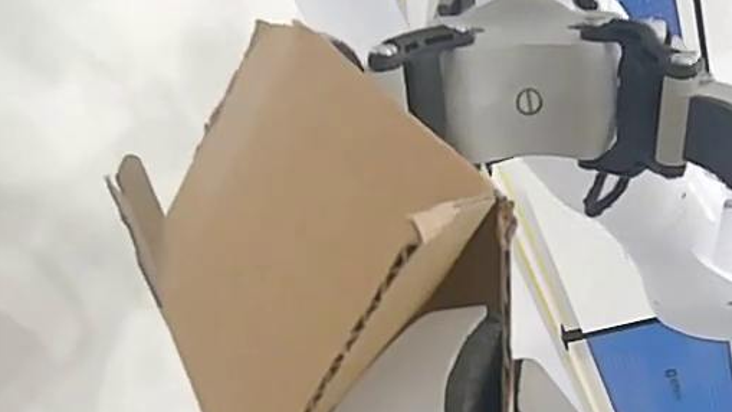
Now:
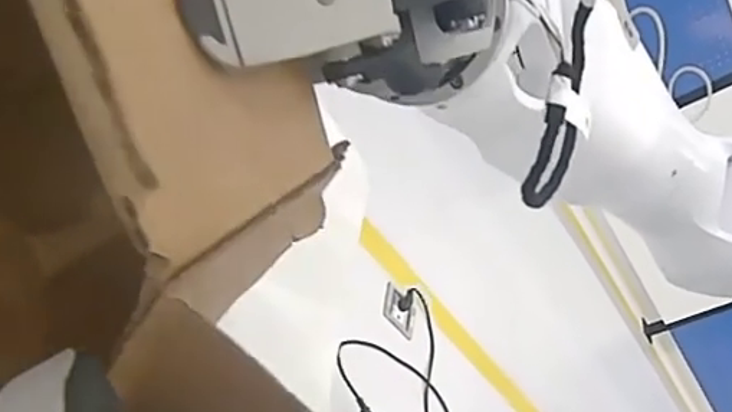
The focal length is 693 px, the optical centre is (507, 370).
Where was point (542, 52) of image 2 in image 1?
hidden
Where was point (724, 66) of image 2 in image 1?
hidden
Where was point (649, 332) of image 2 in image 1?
[566, 339]
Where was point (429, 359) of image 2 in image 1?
hidden
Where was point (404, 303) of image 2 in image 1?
hidden
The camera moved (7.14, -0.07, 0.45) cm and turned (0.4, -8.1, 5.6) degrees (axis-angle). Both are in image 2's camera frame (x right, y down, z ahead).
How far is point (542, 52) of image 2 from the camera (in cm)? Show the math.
Match in image 1: hidden, so can't triangulate
Depth ≈ 26.0 cm
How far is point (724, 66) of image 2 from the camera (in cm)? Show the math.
Match in image 1: hidden, so can't triangulate
Depth ≈ 307.3 cm
